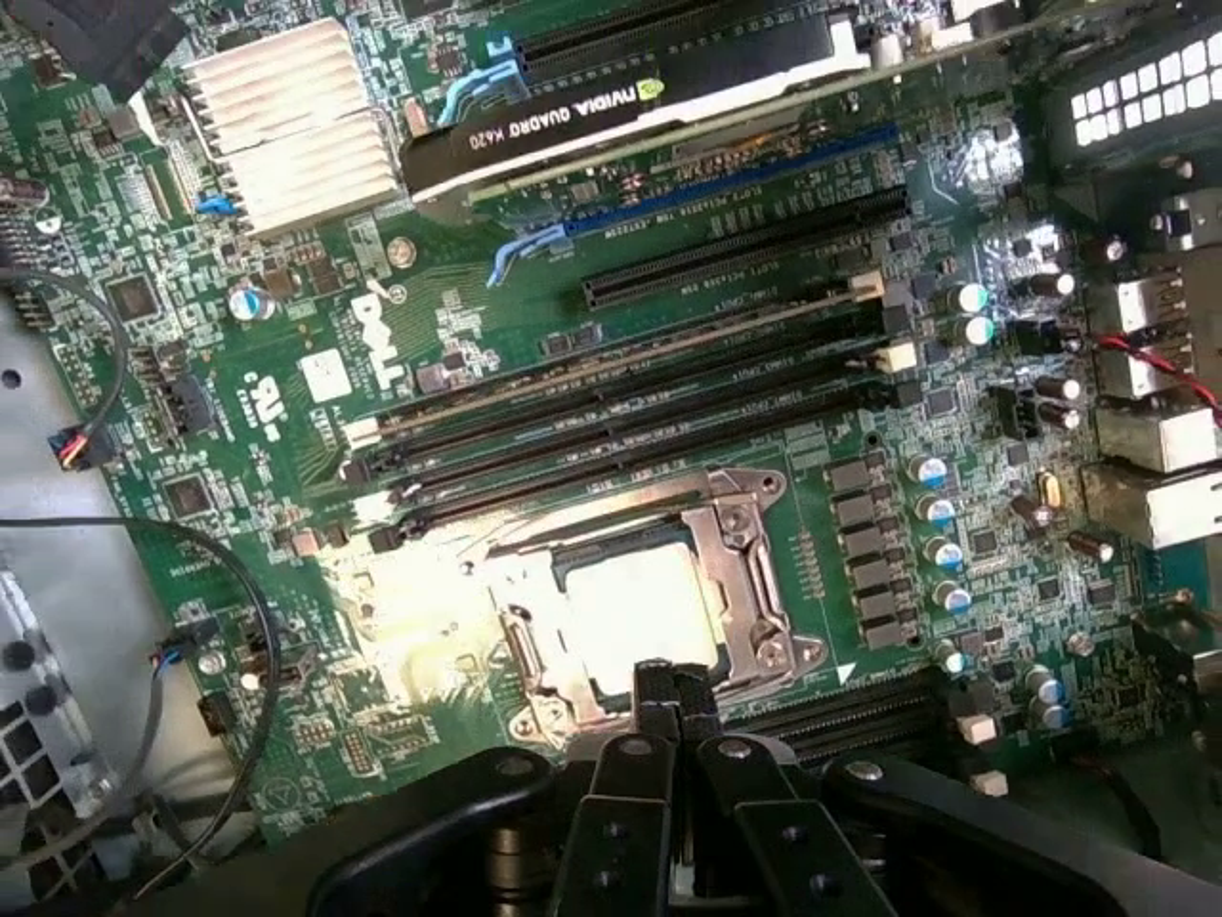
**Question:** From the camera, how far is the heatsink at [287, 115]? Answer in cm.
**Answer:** ~19.2 centimeters

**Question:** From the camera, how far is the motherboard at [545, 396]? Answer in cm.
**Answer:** ~21.6 centimeters

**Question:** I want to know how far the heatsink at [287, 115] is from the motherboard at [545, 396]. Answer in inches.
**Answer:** ~3.9 inches

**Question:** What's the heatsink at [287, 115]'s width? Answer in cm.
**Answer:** ~4.4 centimeters

